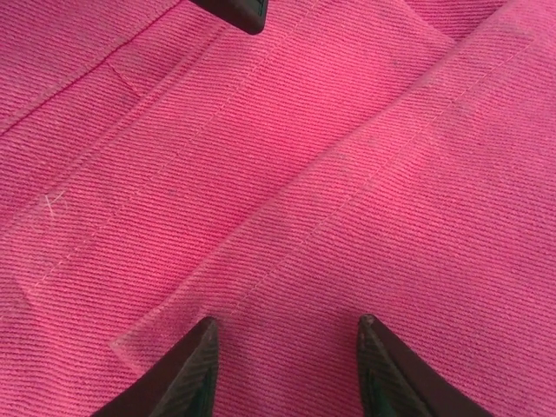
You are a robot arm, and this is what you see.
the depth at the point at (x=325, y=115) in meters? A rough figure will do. 0.11 m
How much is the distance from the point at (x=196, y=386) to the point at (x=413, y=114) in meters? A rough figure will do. 0.10 m
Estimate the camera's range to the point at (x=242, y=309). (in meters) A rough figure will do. 0.09 m
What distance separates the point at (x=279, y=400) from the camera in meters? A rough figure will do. 0.09 m
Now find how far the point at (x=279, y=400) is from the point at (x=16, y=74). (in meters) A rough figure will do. 0.13 m
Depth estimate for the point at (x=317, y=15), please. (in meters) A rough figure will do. 0.11 m
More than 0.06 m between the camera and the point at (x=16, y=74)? Yes
